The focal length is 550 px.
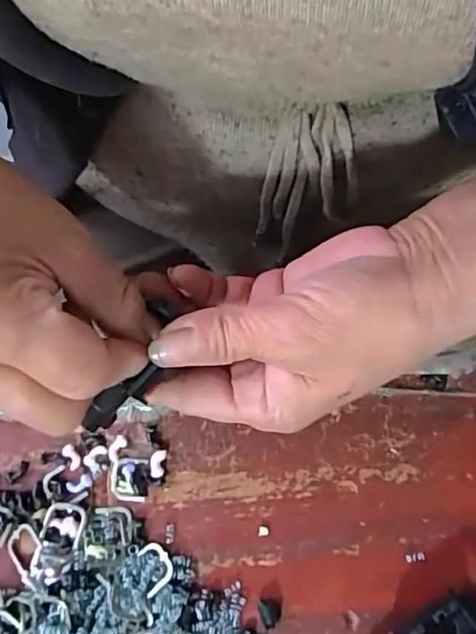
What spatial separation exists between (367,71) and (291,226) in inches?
5.39

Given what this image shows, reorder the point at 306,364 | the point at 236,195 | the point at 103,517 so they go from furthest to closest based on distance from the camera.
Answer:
the point at 236,195 → the point at 103,517 → the point at 306,364

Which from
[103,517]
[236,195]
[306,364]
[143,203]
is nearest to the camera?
[306,364]

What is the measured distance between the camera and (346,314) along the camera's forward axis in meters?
0.172

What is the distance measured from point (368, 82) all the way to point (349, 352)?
0.085 metres

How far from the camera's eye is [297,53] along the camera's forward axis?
15.7 cm

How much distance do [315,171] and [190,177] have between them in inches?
2.51

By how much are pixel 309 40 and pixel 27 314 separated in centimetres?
10.9

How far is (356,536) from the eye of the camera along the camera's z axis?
24.6cm

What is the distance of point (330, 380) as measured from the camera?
18.3cm

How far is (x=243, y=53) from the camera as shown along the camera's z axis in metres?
0.160

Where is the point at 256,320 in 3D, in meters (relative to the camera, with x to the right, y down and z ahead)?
(0.006, 0.001, 0.181)

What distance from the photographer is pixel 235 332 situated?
183 mm

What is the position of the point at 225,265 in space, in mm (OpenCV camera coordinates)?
(-9, -35, 370)

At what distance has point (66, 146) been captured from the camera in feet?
1.005

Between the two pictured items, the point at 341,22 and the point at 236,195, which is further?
the point at 236,195

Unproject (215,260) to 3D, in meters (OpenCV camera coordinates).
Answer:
(-0.015, -0.038, 0.368)

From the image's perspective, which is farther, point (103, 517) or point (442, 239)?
point (103, 517)

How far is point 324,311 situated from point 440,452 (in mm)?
120

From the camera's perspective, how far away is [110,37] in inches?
6.44

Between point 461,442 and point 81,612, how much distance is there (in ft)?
0.594

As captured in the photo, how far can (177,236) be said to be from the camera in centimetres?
35.0

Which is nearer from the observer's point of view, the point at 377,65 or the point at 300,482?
the point at 377,65
